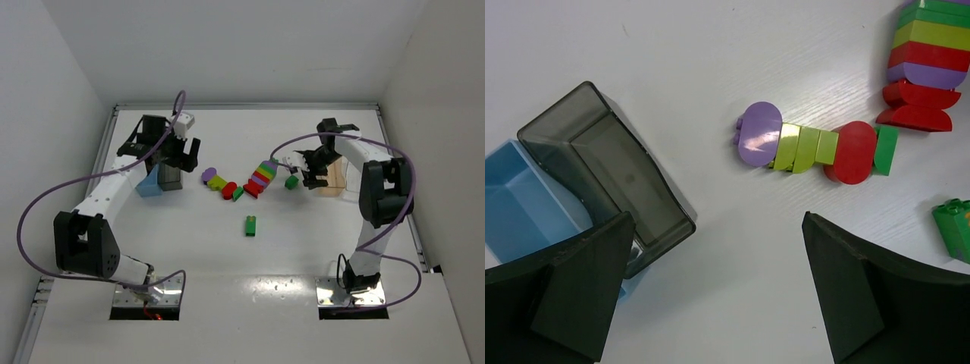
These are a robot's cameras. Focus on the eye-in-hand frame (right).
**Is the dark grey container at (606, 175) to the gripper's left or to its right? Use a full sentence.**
The dark grey container at (606, 175) is positioned to the gripper's left.

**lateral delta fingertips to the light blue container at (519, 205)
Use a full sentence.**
The left/right gap between the gripper fingers and the light blue container at (519, 205) measures 21.7 centimeters to the left.

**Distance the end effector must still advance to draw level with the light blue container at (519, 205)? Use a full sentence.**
The remaining forward travel before the fingers are even with the light blue container at (519, 205) is 10.3 centimeters.

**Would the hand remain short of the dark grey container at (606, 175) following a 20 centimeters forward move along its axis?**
no

